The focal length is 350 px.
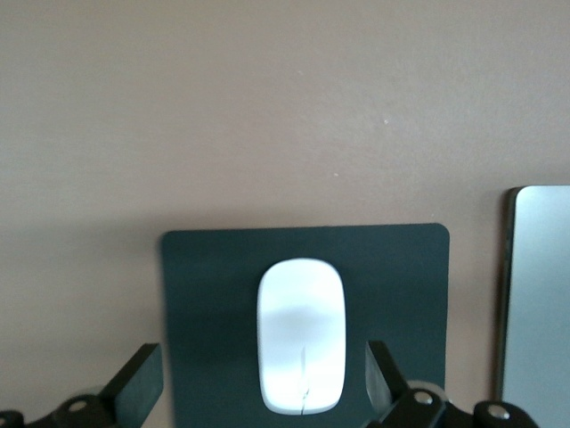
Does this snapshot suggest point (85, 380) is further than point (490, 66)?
Yes

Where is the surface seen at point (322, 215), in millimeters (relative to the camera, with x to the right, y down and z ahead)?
(24, -2, 237)

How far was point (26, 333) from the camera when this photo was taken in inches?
9.57

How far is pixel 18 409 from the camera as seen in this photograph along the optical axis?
0.251 meters

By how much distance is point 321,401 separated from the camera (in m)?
0.240

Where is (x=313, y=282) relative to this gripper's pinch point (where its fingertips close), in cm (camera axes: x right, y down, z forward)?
(2.7, -1.9, 6.6)

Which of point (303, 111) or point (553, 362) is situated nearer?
point (303, 111)

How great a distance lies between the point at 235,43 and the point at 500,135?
18.6 centimetres

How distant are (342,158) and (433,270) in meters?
0.103

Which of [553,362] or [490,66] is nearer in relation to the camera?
[490,66]

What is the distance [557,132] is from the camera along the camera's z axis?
0.761 ft

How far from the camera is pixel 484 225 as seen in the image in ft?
0.788

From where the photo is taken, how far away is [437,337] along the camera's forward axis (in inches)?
9.88

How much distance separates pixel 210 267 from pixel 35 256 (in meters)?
0.121

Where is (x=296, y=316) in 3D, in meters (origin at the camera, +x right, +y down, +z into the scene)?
(0.006, 0.066, 0.231)

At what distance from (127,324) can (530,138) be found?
30.7 centimetres

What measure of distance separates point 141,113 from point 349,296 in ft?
0.616

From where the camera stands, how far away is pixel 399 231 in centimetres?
23.9

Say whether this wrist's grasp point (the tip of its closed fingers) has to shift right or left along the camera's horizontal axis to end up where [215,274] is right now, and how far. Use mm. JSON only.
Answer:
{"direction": "left", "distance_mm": 40}

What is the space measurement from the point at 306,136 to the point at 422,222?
0.326 feet

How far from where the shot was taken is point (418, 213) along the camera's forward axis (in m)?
0.238

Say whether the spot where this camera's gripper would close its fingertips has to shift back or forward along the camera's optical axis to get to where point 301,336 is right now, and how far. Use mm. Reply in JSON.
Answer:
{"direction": "forward", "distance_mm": 68}

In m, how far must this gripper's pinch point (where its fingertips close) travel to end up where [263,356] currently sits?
0.077

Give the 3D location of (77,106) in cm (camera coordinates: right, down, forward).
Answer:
(-13.7, -7.2, 22.3)

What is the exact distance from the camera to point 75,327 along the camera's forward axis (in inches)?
9.58
